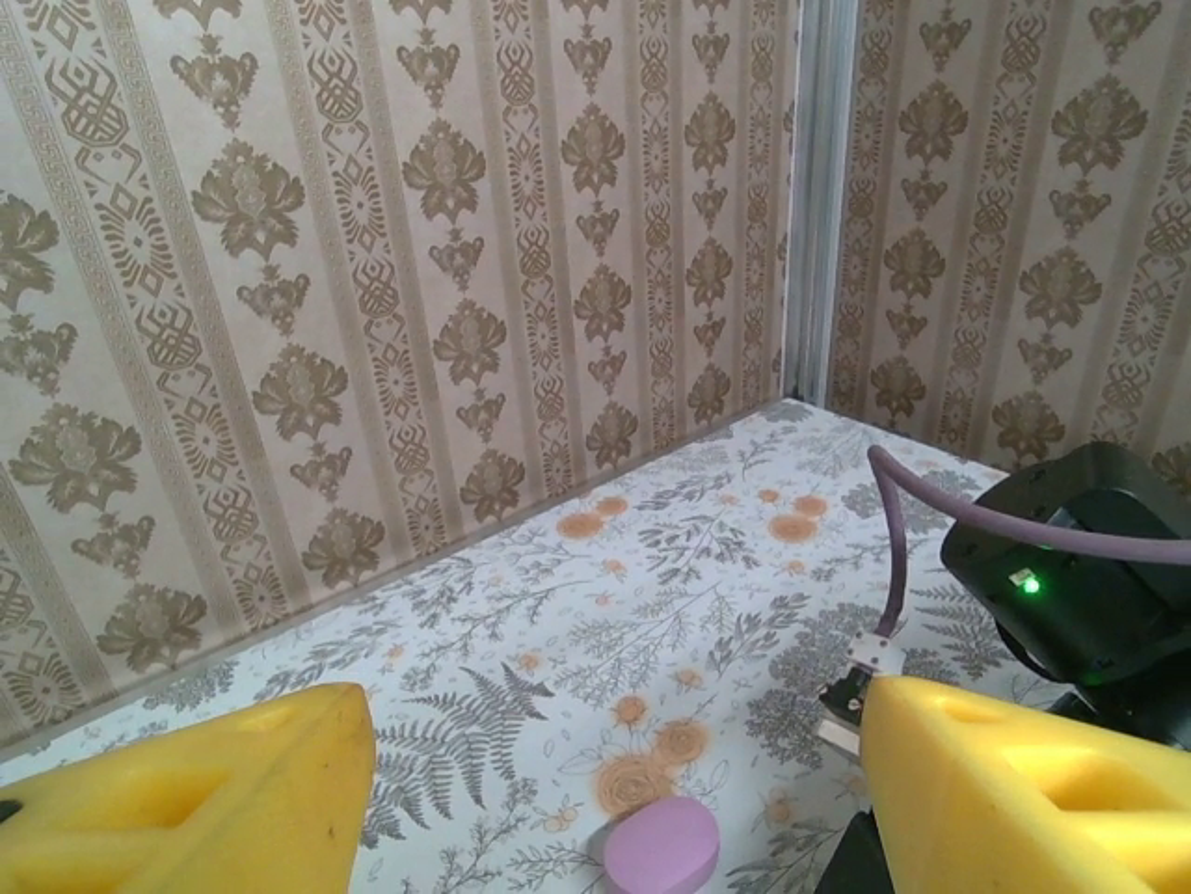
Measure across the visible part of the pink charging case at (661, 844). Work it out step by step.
Real size ≈ 5.6 cm
Endpoints: (602, 844), (719, 844)
Size in pixels = 719 - 602 = 117 px
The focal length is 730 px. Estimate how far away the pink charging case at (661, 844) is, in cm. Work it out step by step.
Depth = focal length * real size / size in pixels = 730 * 5.6 / 117 = 34.9 cm
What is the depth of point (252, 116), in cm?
45.2
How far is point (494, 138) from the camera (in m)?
0.559
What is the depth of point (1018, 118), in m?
0.623
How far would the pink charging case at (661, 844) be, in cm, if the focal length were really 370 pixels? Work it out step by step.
Depth = focal length * real size / size in pixels = 370 * 5.6 / 117 = 17.7 cm
